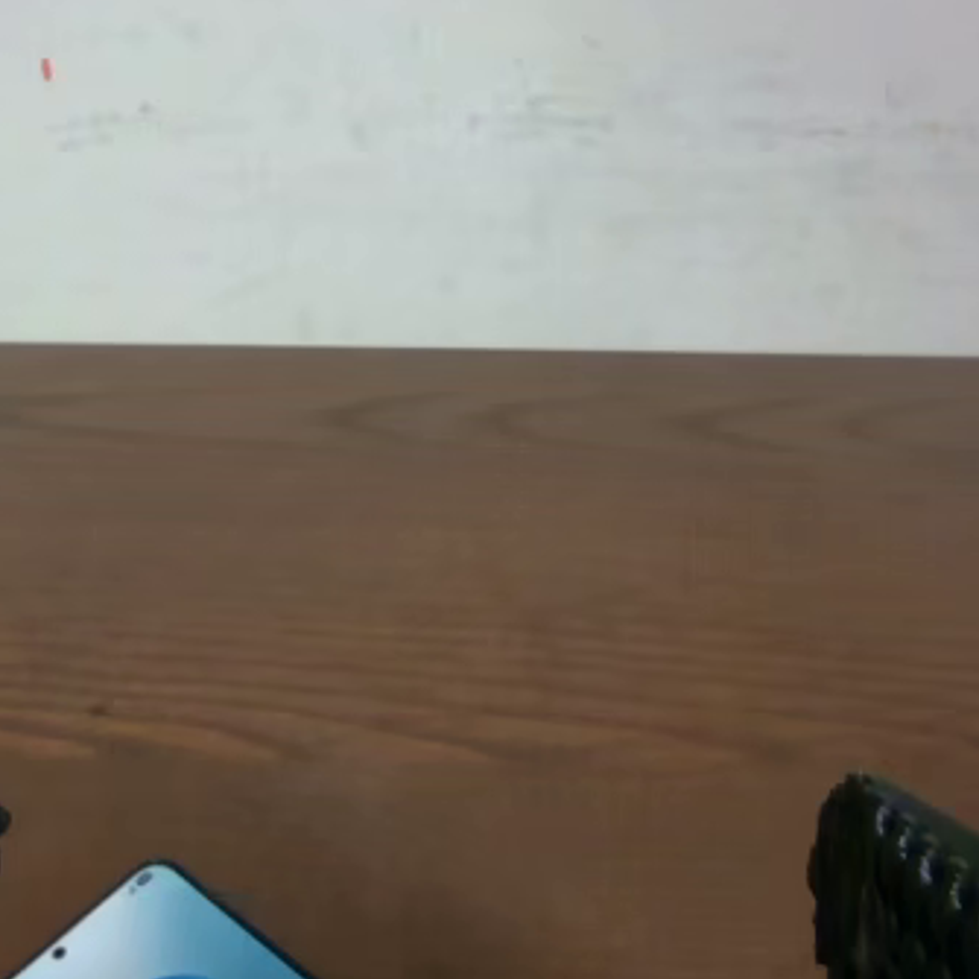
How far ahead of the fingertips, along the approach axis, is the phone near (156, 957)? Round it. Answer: ~10 centimetres
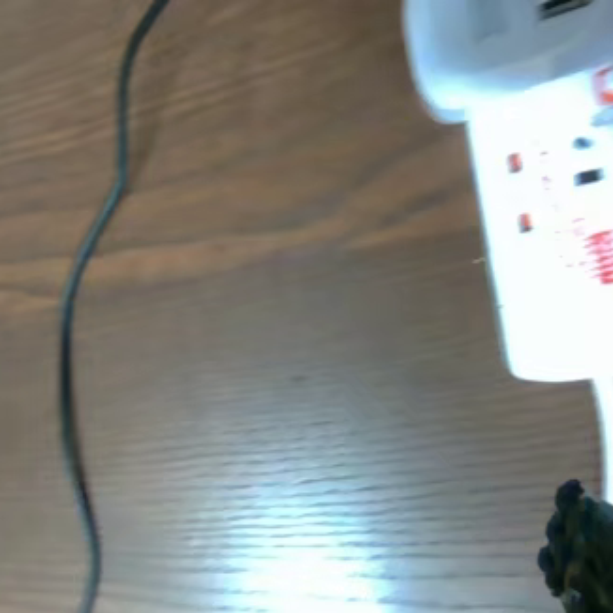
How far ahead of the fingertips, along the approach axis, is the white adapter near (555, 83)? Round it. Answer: ~14 centimetres
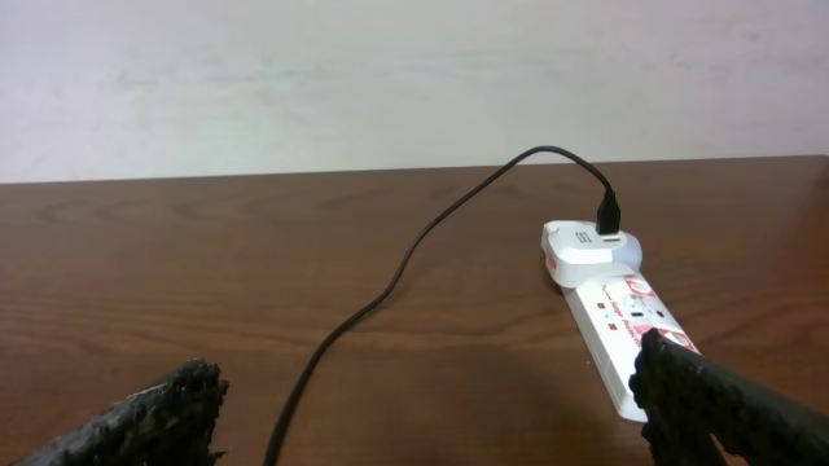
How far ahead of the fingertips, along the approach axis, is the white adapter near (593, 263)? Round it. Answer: ~21 centimetres
